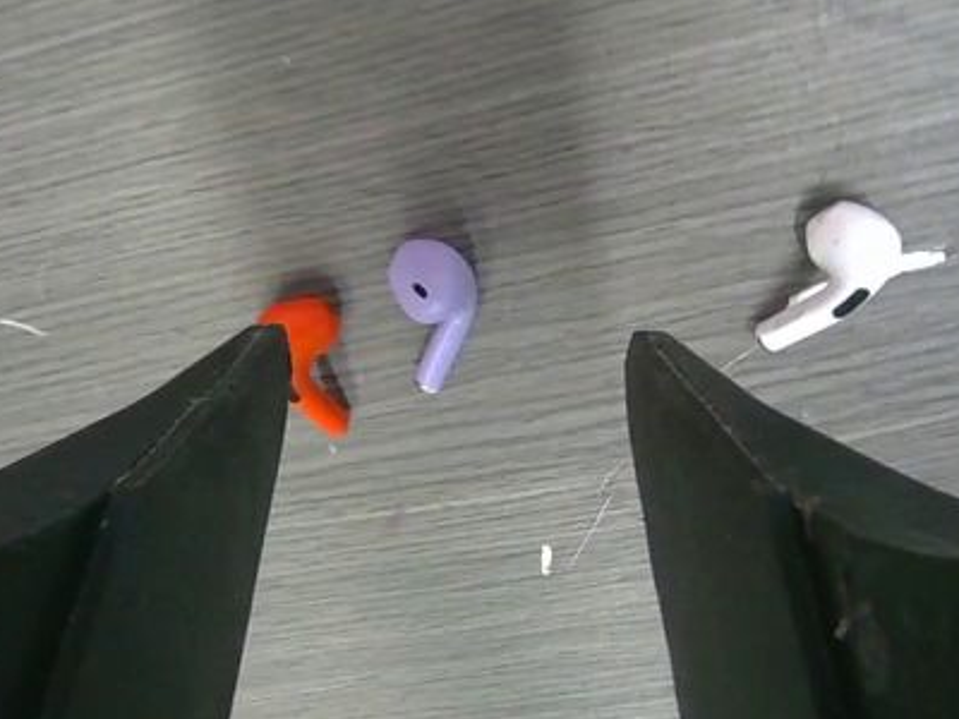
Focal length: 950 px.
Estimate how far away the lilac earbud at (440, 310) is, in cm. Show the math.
Actual size ≈ 1.2 cm
Edge pixels: (414, 318), (476, 300)
Size in pixels = sqrt((476 - 414)^2 + (318 - 300)^2) = 65 px
Distance = focal length * actual size / size in pixels = 950 * 1.2 / 65 = 17.5 cm
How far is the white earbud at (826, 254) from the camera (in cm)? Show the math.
Actual size ≈ 1.8 cm
Edge pixels: (808, 221), (856, 307)
Size in pixels = sqrt((856 - 808)^2 + (307 - 221)^2) = 98 px
Distance = focal length * actual size / size in pixels = 950 * 1.8 / 98 = 17.4 cm
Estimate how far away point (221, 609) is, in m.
0.112
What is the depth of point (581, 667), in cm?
22.2
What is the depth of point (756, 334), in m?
0.180
